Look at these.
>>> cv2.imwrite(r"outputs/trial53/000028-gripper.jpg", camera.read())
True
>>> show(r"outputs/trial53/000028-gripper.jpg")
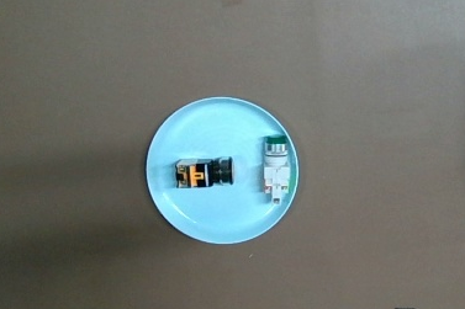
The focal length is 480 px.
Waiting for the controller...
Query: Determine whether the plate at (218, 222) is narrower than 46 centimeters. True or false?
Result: true
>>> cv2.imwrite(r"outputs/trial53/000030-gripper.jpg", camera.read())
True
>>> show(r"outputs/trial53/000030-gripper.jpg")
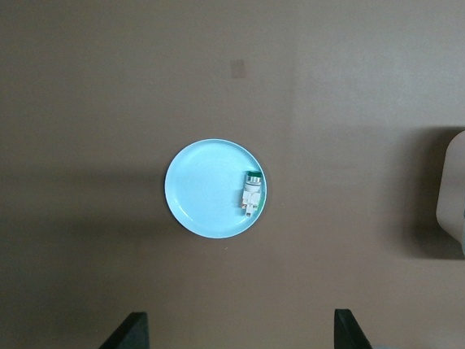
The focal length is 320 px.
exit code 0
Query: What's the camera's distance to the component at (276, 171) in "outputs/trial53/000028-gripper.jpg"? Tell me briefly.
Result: Maybe 56.9 centimeters.
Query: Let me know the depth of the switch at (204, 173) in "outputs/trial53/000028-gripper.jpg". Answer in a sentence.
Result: I'd say 56.5 centimeters.
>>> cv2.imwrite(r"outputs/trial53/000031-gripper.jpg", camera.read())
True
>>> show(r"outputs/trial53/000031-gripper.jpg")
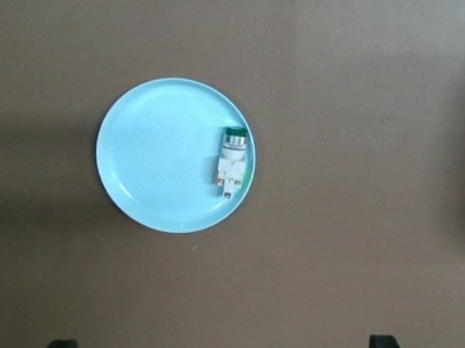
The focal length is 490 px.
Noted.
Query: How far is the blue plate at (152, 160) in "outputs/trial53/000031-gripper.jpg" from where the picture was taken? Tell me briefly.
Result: 58.6 centimeters or so.
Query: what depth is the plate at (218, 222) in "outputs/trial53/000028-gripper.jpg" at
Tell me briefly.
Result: 61.0 centimeters or so.
